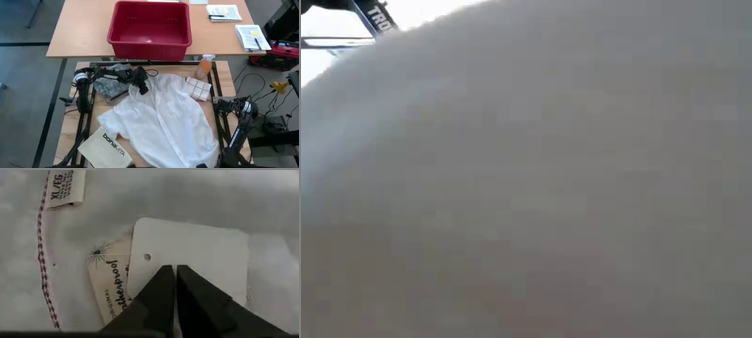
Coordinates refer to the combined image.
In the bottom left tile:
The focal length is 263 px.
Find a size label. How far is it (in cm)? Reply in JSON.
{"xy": [66, 183], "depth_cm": 11.2}
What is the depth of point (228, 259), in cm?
10.9
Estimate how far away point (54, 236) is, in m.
0.109
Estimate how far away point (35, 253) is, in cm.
10.8
